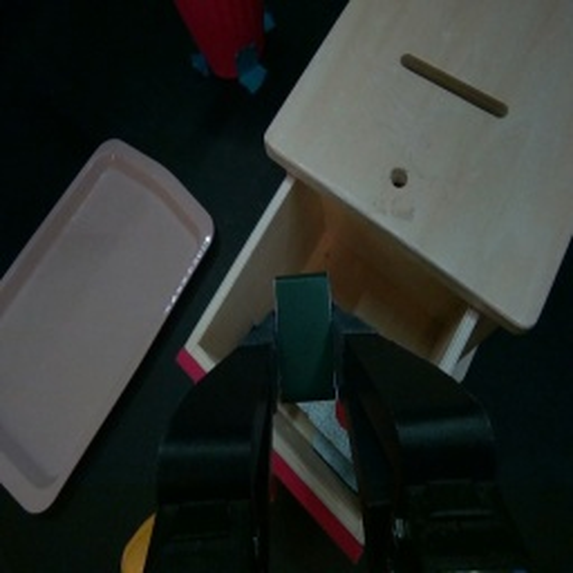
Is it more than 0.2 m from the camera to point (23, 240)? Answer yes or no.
Yes.

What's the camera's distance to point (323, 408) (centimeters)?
Roughly 23 cm.

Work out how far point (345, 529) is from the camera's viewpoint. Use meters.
Roughly 0.14 m.

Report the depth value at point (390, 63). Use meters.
Roughly 0.18 m.

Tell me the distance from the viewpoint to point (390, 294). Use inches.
Roughly 10 in.

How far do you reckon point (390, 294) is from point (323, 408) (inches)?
Roughly 3 in.

